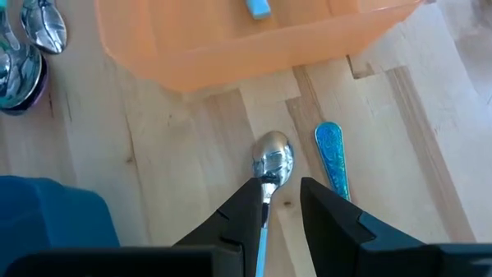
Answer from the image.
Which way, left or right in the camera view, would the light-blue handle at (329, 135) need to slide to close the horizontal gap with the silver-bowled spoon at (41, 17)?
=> left
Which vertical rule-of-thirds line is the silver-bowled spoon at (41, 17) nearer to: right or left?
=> left
